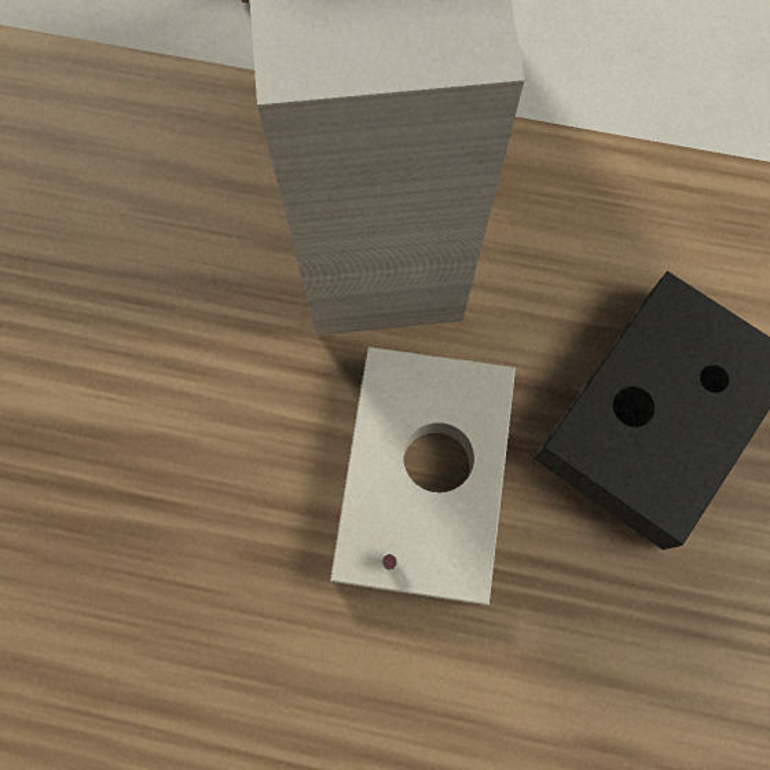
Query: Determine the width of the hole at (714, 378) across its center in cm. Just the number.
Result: 1.0
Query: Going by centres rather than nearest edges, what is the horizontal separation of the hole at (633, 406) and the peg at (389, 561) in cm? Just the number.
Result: 10.0
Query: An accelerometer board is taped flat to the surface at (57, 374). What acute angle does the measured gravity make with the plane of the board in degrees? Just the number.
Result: 90
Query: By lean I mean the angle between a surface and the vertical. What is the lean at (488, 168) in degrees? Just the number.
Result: 0
